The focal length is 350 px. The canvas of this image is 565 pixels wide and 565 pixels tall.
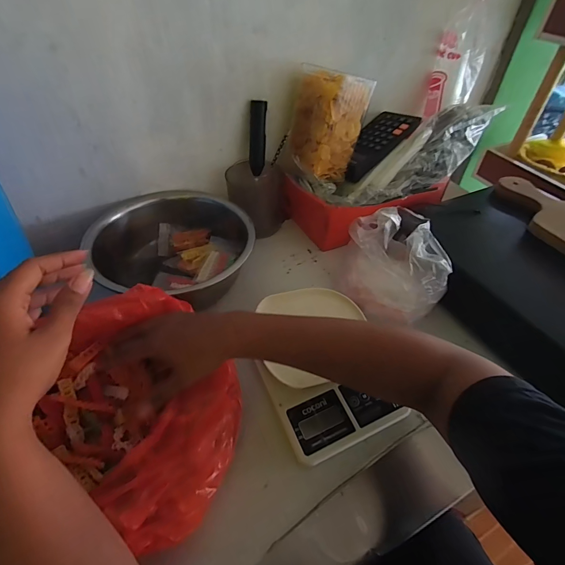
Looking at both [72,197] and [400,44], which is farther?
[400,44]

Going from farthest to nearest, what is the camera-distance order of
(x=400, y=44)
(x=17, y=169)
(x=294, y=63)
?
(x=400, y=44) > (x=294, y=63) > (x=17, y=169)

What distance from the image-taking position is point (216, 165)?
63.2cm

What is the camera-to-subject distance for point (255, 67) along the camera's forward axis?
551mm

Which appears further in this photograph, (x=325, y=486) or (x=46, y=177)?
(x=46, y=177)

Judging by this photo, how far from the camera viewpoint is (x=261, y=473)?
400 mm

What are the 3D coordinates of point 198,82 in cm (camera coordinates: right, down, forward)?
(-13.0, -31.3, 53.3)

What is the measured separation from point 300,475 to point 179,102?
550mm

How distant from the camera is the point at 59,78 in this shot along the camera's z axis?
1.507 feet

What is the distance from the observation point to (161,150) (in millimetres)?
578

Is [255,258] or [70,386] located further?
[255,258]

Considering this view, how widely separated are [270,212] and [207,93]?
22.7 centimetres

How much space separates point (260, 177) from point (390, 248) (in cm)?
27.0

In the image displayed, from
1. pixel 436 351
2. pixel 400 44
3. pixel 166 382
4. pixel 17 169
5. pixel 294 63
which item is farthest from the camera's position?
pixel 400 44

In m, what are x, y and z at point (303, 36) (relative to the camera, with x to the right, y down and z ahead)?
(0.035, -0.403, 0.555)

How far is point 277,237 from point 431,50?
48.4cm

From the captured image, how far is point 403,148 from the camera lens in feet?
2.08

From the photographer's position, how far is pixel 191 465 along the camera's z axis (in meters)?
0.35

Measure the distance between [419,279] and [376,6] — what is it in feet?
1.57

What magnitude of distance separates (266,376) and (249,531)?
0.16 metres

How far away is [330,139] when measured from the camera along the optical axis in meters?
0.58

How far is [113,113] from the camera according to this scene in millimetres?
511

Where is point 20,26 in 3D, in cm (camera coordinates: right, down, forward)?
(-31.3, -30.6, 41.0)
